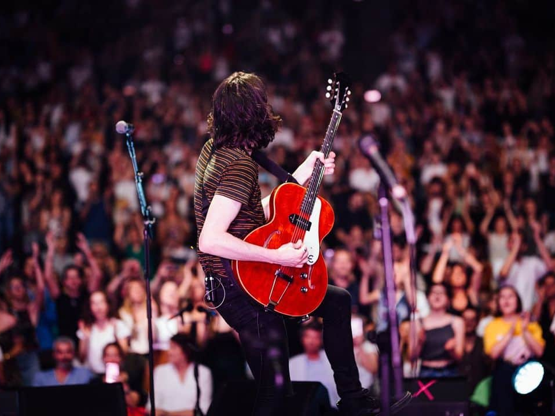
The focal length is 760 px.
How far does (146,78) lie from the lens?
13.2m

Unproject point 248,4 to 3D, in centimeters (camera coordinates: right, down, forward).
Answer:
(-57, -402, 1508)

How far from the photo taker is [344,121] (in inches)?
456

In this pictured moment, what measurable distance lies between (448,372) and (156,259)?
445cm

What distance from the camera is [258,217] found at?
355 centimetres

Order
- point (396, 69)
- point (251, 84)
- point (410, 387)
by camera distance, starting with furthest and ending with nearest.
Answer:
point (396, 69)
point (410, 387)
point (251, 84)

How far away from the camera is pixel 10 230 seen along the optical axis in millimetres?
10154

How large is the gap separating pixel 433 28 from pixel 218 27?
13.4ft

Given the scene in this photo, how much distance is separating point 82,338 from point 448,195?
16.0 feet

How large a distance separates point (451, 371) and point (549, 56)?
840 cm

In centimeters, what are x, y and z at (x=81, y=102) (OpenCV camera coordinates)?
(-315, -170, 1232)

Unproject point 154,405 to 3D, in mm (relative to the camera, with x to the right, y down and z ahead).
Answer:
(-672, 1079, 4171)

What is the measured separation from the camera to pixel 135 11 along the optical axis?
50.3 ft

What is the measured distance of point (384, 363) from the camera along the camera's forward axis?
3312mm

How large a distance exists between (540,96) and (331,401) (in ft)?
25.0

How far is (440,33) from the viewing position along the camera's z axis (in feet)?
46.3

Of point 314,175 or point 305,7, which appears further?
point 305,7

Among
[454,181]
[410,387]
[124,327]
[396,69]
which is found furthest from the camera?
[396,69]

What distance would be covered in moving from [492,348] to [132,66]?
9.73 m

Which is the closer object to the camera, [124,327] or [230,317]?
[230,317]

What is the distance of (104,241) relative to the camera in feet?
32.3

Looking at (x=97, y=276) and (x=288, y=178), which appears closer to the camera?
(x=288, y=178)

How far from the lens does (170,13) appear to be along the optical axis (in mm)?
15155
